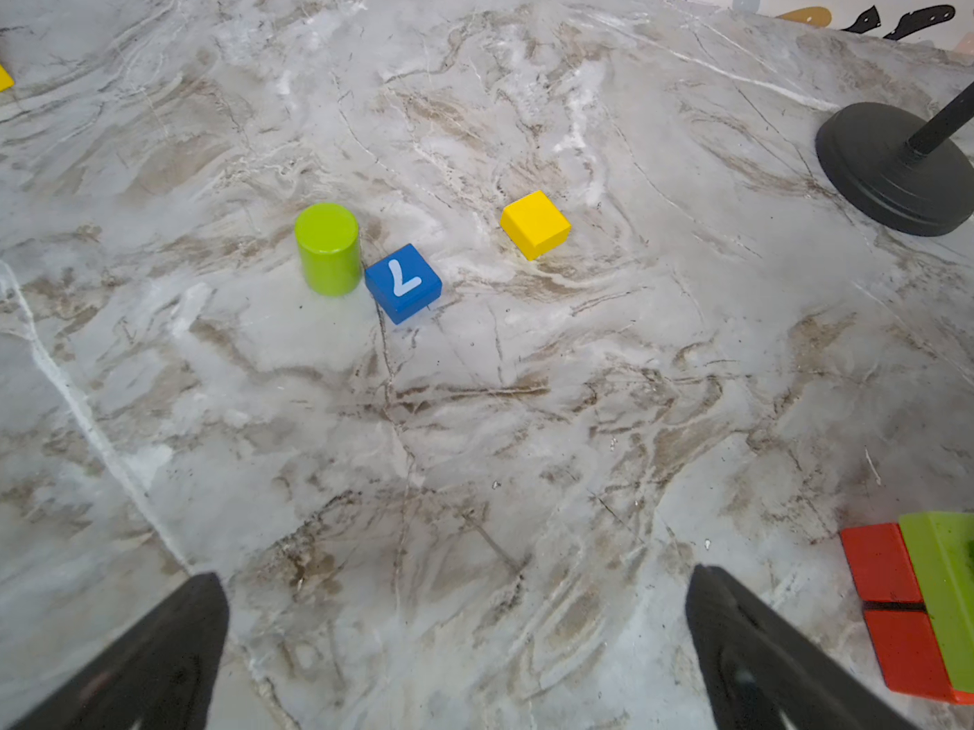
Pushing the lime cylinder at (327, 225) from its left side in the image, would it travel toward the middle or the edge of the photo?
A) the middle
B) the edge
A
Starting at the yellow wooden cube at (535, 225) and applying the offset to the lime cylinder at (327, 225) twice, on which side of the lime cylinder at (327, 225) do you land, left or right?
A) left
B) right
A
